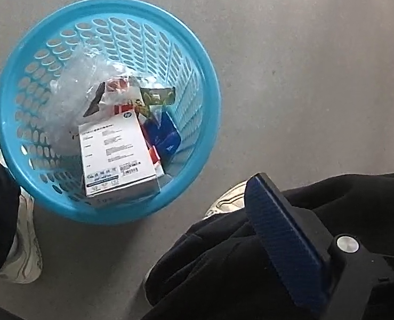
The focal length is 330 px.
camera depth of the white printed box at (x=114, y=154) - 341 mm
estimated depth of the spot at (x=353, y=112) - 613 mm
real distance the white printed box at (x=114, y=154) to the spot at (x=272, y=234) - 265 mm
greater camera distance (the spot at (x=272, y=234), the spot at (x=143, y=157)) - The spot at (x=143, y=157)
